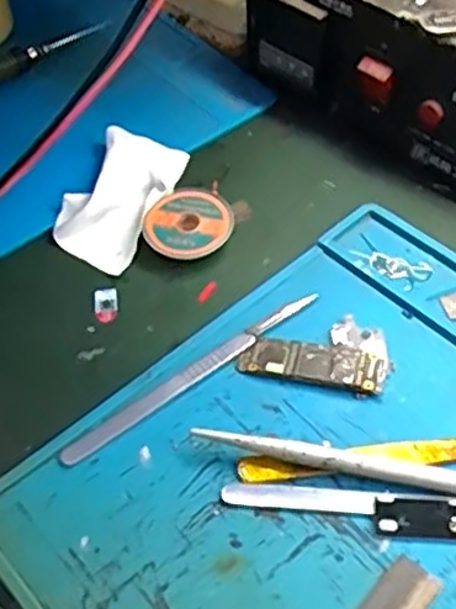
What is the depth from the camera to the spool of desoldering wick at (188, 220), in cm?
39.4
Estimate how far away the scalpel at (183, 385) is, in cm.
34.2
